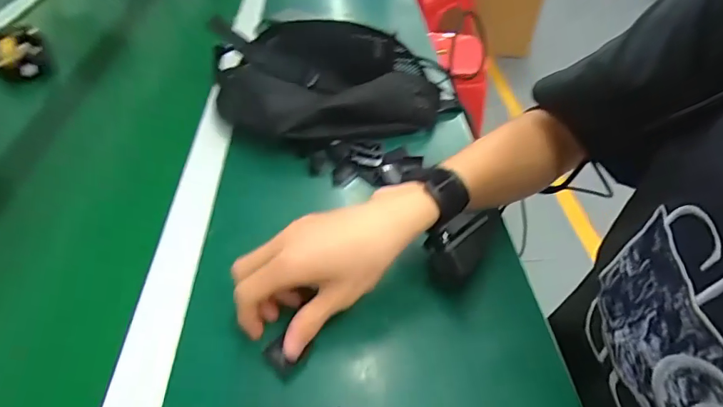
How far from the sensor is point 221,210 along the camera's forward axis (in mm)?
438

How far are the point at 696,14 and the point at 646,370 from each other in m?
0.194

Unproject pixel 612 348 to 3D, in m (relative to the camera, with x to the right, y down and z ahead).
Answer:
(0.144, 0.083, 0.249)

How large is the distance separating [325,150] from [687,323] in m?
0.368

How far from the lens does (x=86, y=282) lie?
0.872 metres

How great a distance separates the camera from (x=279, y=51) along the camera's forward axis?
588mm

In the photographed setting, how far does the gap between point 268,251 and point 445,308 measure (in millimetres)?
153

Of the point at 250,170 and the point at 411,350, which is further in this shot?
the point at 250,170

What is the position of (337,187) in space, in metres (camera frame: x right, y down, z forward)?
(-0.026, -0.018, 0.472)

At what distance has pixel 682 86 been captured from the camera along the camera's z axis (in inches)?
9.81

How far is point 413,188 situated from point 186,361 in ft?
0.724

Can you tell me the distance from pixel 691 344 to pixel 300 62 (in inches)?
20.68

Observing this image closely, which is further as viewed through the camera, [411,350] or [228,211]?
[228,211]

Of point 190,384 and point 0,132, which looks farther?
point 0,132

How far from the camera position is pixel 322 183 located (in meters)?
0.473

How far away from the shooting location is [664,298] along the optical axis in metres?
0.219

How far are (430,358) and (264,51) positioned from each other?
45.2cm

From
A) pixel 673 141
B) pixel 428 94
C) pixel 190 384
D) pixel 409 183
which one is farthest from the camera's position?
pixel 428 94

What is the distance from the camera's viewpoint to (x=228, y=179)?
0.459 meters

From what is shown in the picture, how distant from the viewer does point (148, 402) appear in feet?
0.991

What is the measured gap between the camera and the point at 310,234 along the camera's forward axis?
1.077 feet

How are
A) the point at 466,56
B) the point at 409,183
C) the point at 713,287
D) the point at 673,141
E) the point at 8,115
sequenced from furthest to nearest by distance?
the point at 466,56
the point at 8,115
the point at 409,183
the point at 673,141
the point at 713,287

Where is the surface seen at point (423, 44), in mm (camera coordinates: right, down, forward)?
(183, -470, 1274)
